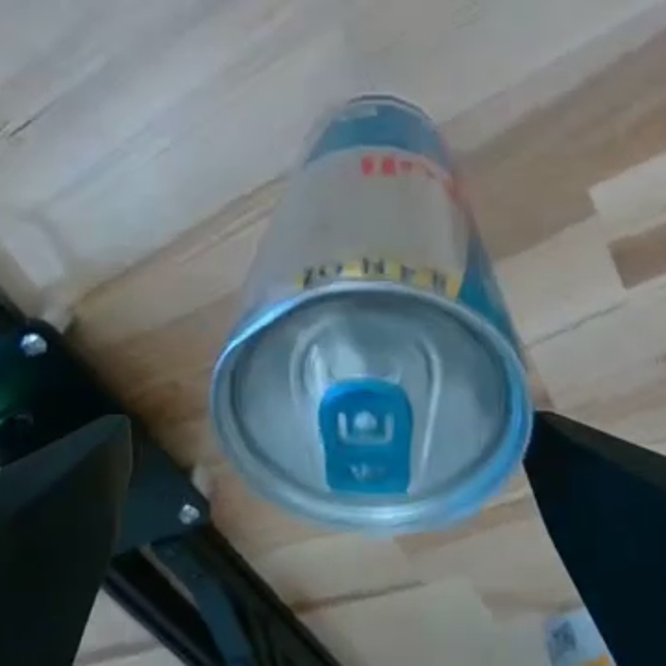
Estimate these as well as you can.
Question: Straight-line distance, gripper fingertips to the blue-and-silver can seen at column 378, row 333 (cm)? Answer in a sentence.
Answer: Measured from the fingertips, the blue-and-silver can seen at column 378, row 333 is 2.6cm away.

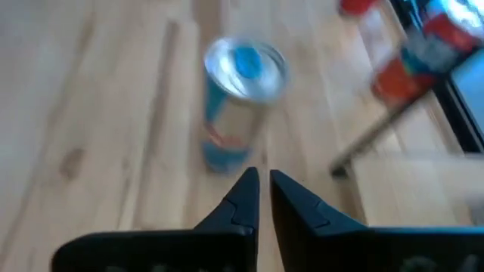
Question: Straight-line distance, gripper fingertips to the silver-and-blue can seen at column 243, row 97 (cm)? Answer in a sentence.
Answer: Measured from the fingertips, the silver-and-blue can seen at column 243, row 97 is 5.6cm away.

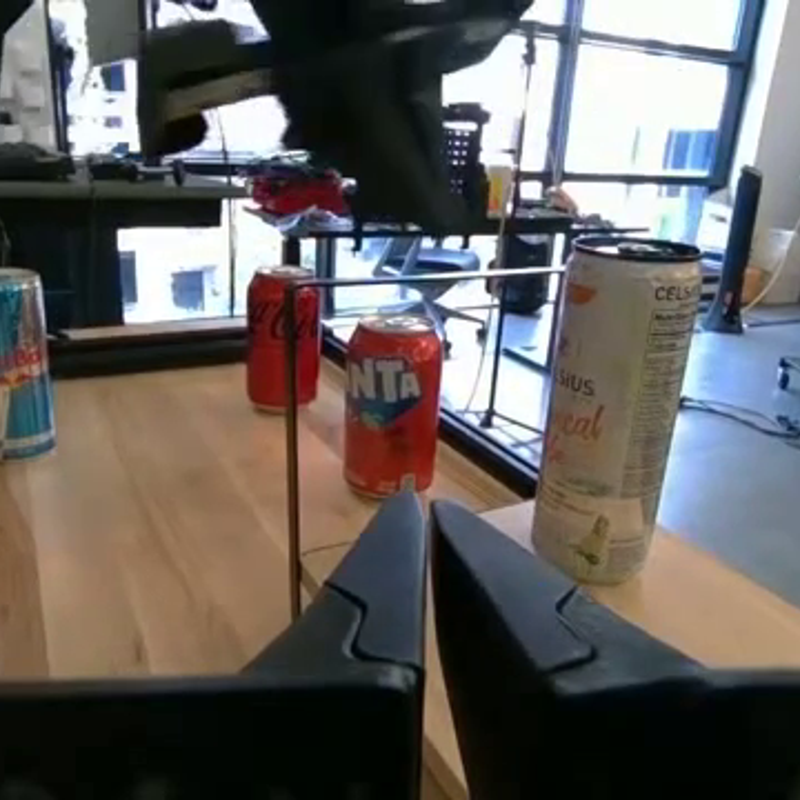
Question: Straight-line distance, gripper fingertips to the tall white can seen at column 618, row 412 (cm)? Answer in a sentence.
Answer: Measured from the fingertips, the tall white can seen at column 618, row 412 is 21.9cm away.

